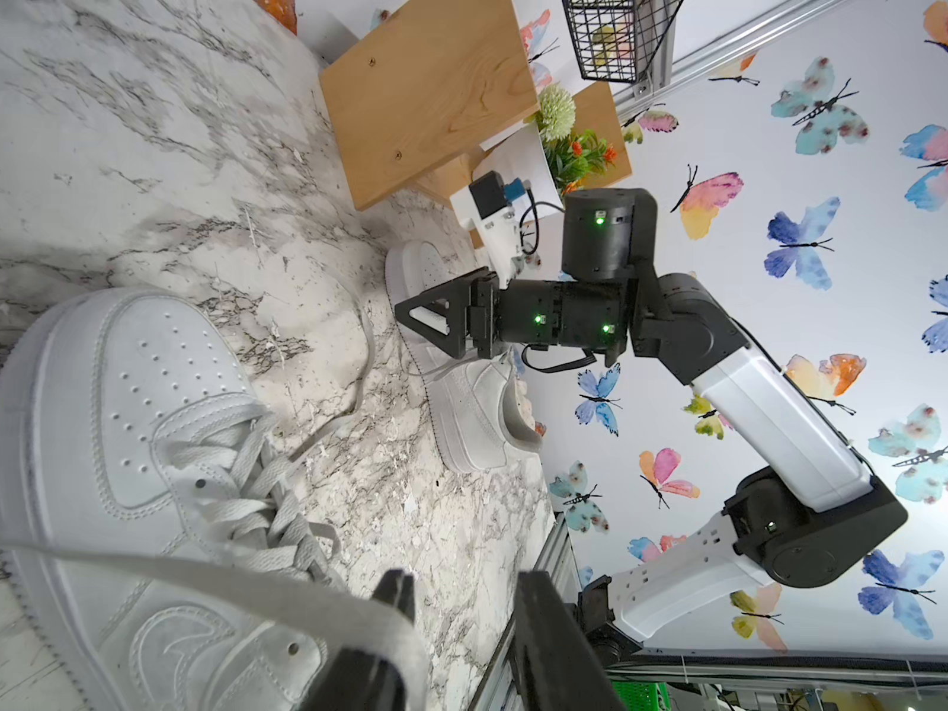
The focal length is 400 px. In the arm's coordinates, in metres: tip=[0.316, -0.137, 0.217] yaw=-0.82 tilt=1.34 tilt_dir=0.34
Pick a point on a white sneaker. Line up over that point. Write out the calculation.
White sneaker: pixel (128, 452)
Going straight down, the gripper lands at: (117, 623)
Error right in the image: about -0.025 m (measured in the arm's xy plane; from this camera angle, the point appears right of the landing spot)
Error up in the image: about 0.057 m
Image right, in the arm's axes = (cos(yaw), sin(yaw)) = (cos(-0.82), sin(-0.82)) = (0.682, -0.731)
Image up, in the arm's axes = (-sin(yaw), cos(yaw)) = (0.731, 0.682)
Move = error right * image right + error up * image up = -0.025 * (0.682, -0.731) + 0.057 * (0.731, 0.682) = (0.025, 0.057) m
Goal = tip + move = (0.316, -0.137) + (0.025, 0.057) = (0.341, -0.080) m
Distance to move = sqrt(0.025^2 + 0.057^2) = 0.062 m
Already lined up (within 0.02 m)? 0.062 >= 0.02, so no
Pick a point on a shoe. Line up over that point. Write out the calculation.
Shoe: pixel (484, 433)
Going straight down, the gripper lands at: (117, 623)
Error right in the image: about 0.281 m
Error up in the image: about 0.195 m
Image right, in the arm's axes = (cos(yaw), sin(yaw)) = (cos(-0.82), sin(-0.82)) = (0.682, -0.731)
Image up, in the arm's axes = (-sin(yaw), cos(yaw)) = (0.731, 0.682)
Move = error right * image right + error up * image up = 0.281 * (0.682, -0.731) + 0.195 * (0.731, 0.682) = (0.334, -0.072) m
Goal = tip + move = (0.316, -0.137) + (0.334, -0.072) = (0.650, -0.209) m
Distance to move = sqrt(0.334^2 + (-0.072)^2) = 0.342 m
Already lined up (within 0.02 m)? 0.342 >= 0.02, so no
